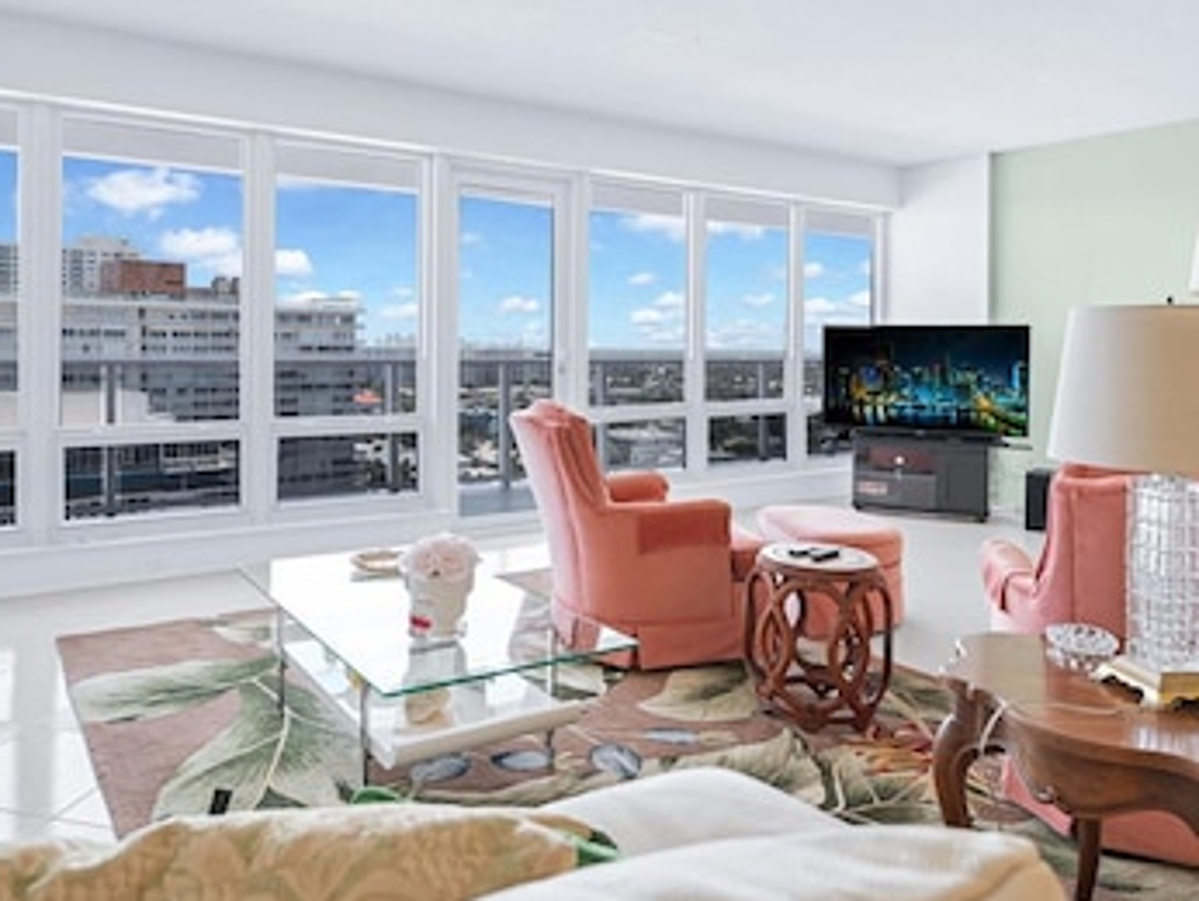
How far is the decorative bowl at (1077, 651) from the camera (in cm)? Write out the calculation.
Endpoints: (1042, 635), (1118, 654)
True size: about 15.3 cm
Apparent size = sqrt((1118 - 1042)^2 + (654 - 635)^2) = 78 px
Focal length: about 950 px
Distance from the camera = focal length * true size / apparent size = 950 * 15.3 / 78 = 186.3 cm
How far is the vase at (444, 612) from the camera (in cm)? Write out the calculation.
Endpoints: (405, 588), (475, 588)
True size: about 19.1 cm
Apparent size = 475 - 405 = 70 px
Distance from the camera = focal length * true size / apparent size = 950 * 19.1 / 70 = 259.2 cm
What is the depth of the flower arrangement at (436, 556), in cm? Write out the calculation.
Endpoints: (400, 560), (481, 560)
True size: about 22.1 cm
Apparent size = 481 - 400 = 81 px
Distance from the camera = focal length * true size / apparent size = 950 * 22.1 / 81 = 259.2 cm
